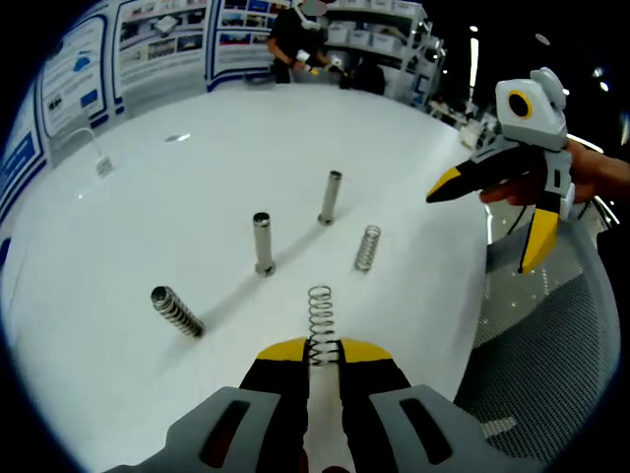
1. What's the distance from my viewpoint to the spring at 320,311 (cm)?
15.5 cm
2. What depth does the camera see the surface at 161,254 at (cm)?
16.0 cm
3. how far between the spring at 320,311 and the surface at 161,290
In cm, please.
11.2 cm
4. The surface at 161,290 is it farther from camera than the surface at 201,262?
No
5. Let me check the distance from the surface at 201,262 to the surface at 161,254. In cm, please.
4.7 cm
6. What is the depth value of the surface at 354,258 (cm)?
19.5 cm
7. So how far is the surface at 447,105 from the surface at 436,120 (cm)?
464.7 cm
